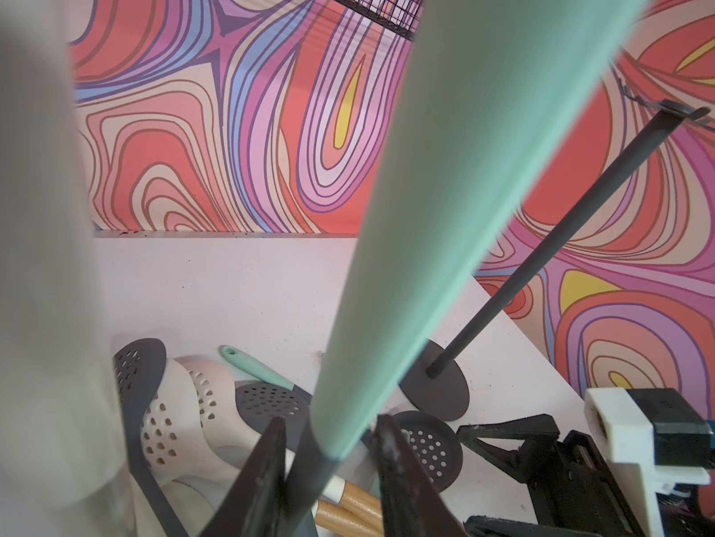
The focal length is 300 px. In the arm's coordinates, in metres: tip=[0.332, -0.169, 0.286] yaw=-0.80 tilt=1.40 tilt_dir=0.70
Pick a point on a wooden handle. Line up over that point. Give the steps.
Wooden handle: pixel (335, 519)
Spot straight below the gripper: (330, 433)
Offset right in the image: about 0.091 m
Offset up in the image: about 0.037 m (measured parallel to the ground, though from here the point appears below the landing spot)
Image right, in the arm's axes = (cos(yaw), sin(yaw)) = (cos(-0.80), sin(-0.80)) = (0.697, -0.717)
Image up, in the arm's axes = (-sin(yaw), cos(yaw)) = (0.717, 0.697)
Move = offset right * image right + offset up * image up = 0.091 * (0.697, -0.717) + 0.037 * (0.717, 0.697) = (0.090, -0.039) m
Goal = tip + move = (0.332, -0.169) + (0.090, -0.039) = (0.422, -0.208) m
Distance to move = sqrt(0.090^2 + (-0.039)^2) = 0.098 m
Lined up already (within 0.02 m)? 0.098 >= 0.02, so no
